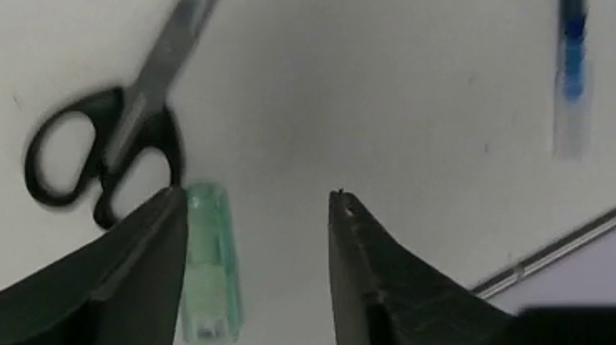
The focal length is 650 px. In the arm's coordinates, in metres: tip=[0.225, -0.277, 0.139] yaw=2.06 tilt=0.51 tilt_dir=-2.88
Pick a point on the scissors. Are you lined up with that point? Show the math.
Scissors: at (132, 120)
Where the gripper would land: (231, 55)
Offset right in the image ≈ -0.042 m
Offset up in the image ≈ -0.025 m
Image right, in the arm's axes = (cos(yaw), sin(yaw)) = (cos(2.06), sin(2.06)) = (-0.470, 0.883)
Image up, in the arm's axes = (-sin(yaw), cos(yaw)) = (-0.883, -0.470)
Move = offset right × image right + offset up × image up = -0.042 × (-0.470, 0.883) + (-0.025) × (-0.883, -0.470) = (0.042, -0.025) m
New position = tip + move = (0.225, -0.277) + (0.042, -0.025) = (0.267, -0.302) m
Distance to move = √(0.042² + (-0.025)²) = 0.049 m
Lined up (within 0.02 m)? 0.049 ≥ 0.02, so no
